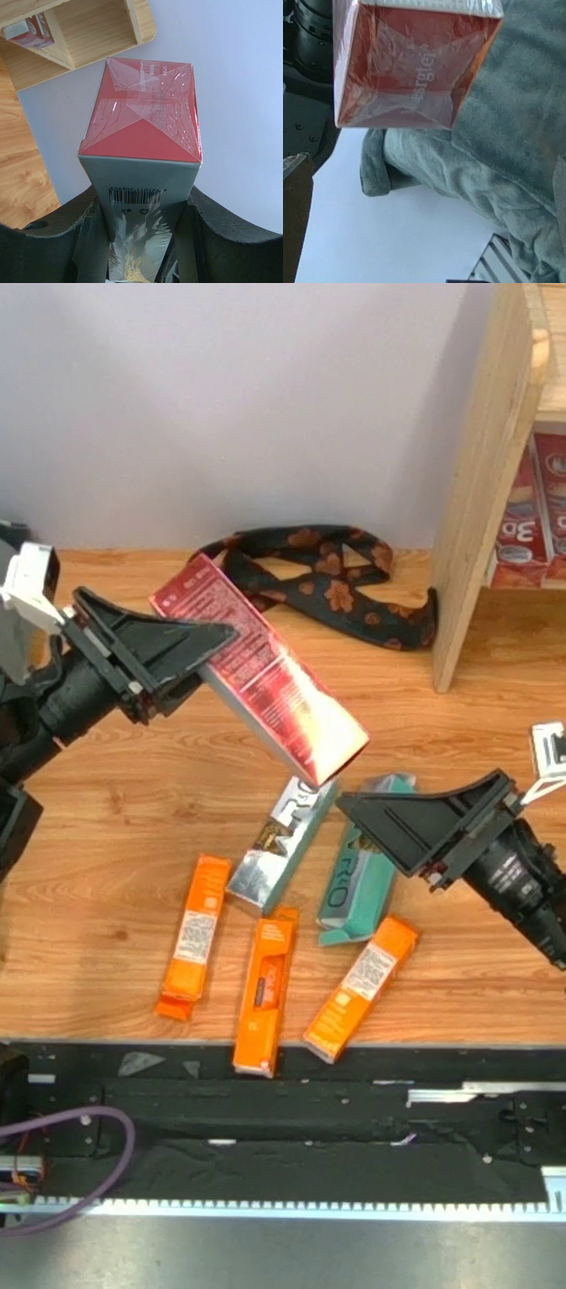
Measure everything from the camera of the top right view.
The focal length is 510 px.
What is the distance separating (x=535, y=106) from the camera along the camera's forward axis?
581 millimetres

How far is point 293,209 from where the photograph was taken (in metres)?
0.14

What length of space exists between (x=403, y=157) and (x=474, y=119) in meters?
0.15

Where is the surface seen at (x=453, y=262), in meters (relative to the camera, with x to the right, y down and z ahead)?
(0.049, 0.201, 0.868)

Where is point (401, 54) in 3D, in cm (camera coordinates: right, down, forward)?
(-0.6, -2.3, 13.6)

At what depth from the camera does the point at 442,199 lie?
84.5 cm

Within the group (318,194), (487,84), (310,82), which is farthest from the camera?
(318,194)

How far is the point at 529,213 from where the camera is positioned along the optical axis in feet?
1.97

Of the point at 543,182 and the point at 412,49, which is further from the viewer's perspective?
the point at 543,182

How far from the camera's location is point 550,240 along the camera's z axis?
1.977 ft

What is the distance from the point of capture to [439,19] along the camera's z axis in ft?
0.42

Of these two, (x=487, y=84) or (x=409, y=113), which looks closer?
(x=409, y=113)

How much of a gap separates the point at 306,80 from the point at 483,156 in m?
0.28

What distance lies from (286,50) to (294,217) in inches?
10.41

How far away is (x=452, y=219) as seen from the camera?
0.85m

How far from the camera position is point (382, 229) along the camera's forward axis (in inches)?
33.20

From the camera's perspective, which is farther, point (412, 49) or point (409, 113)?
point (409, 113)

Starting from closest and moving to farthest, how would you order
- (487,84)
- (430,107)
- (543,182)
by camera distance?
1. (430,107)
2. (543,182)
3. (487,84)

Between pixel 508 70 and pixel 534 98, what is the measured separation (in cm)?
4.7

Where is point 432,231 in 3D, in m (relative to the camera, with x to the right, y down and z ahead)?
(0.013, 0.147, 0.853)

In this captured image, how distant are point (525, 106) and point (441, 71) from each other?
45.4cm

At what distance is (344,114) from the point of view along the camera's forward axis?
0.16 m

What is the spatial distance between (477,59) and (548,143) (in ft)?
1.48
